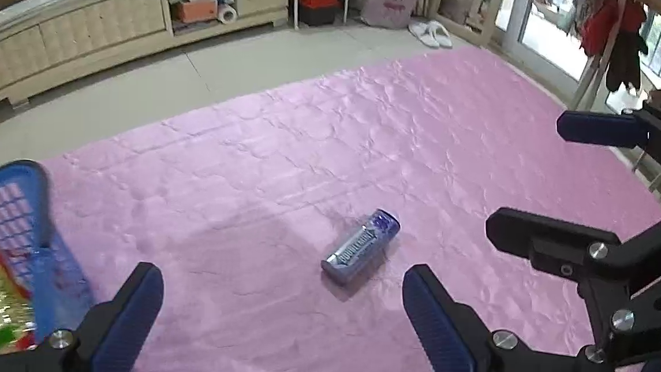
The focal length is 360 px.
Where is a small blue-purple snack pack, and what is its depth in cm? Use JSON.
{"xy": [360, 245], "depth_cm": 29.2}
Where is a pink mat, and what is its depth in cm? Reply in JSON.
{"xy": [332, 140], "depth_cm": 41.3}
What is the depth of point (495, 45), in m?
1.506
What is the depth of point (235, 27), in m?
1.486
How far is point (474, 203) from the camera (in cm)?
34.6
